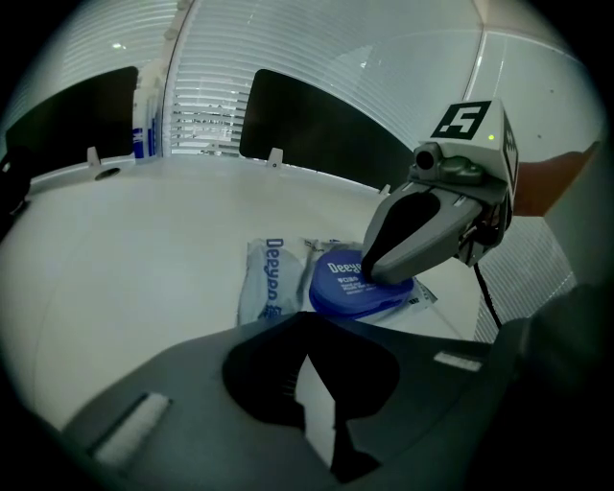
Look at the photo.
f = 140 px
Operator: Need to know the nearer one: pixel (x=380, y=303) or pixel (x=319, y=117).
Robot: pixel (x=380, y=303)
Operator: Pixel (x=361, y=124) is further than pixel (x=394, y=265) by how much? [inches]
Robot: 11.6
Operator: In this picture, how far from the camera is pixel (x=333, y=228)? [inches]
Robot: 8.9
